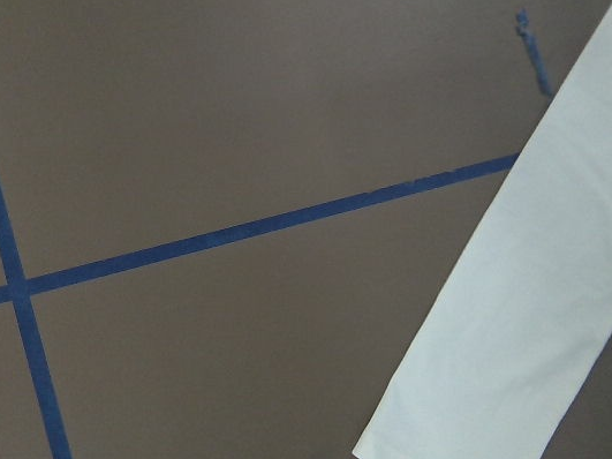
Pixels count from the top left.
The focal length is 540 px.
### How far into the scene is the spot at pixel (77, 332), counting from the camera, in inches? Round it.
~13in

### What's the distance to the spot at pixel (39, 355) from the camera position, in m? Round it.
~0.32m

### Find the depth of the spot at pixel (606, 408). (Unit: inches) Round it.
~16in

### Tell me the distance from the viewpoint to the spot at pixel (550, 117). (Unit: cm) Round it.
~42cm

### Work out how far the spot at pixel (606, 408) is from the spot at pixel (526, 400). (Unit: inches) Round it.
~3in

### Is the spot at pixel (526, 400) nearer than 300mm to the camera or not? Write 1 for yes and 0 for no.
0

